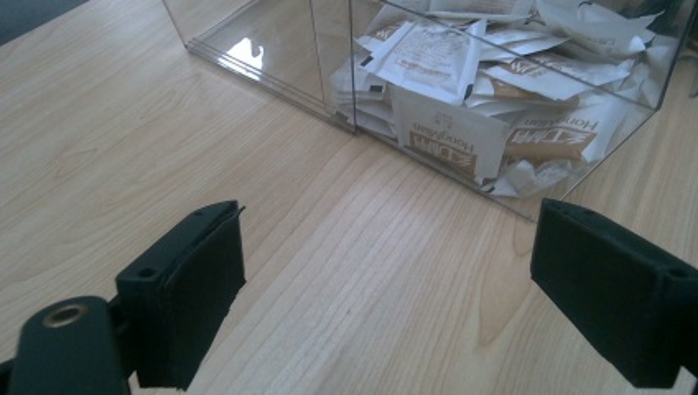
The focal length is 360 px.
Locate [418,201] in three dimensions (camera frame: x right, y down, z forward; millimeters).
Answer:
(43, 2, 224)

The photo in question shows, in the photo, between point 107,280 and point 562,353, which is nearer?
point 562,353

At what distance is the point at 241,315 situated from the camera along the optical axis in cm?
19.1

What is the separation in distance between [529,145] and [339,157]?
0.117 m

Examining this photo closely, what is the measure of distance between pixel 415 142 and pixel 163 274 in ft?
0.599

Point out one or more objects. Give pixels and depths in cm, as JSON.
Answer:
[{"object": "box wall", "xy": [330, 56], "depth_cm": 21.4}]

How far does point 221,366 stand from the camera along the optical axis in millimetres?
178

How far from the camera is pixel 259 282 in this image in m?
0.200

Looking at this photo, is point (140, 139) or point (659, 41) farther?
point (140, 139)

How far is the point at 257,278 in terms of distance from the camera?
0.661 ft

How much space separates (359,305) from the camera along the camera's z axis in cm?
19.2

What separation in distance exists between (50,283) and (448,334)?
8.85 inches

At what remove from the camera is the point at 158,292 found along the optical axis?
0.204ft

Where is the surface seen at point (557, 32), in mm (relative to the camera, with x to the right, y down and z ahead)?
(121, -97, 207)

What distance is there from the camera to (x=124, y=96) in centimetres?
28.6

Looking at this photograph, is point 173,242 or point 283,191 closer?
point 173,242

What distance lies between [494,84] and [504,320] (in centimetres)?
12.4

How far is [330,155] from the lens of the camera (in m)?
0.246
